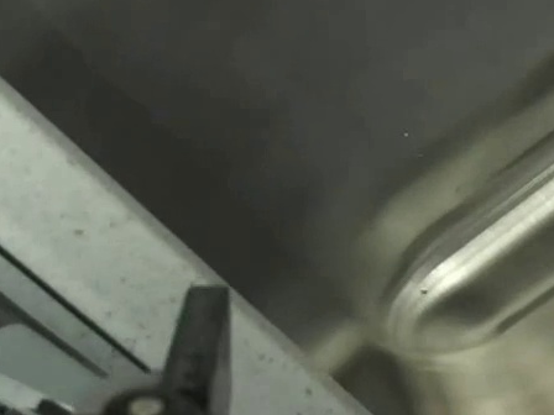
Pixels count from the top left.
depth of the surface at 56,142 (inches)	9.8
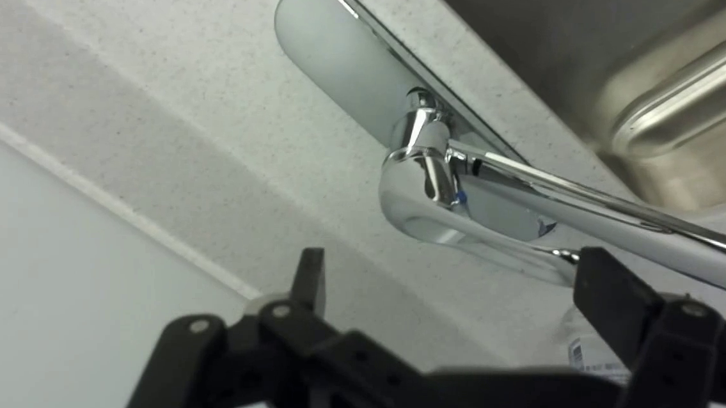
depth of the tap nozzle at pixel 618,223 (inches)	8.9
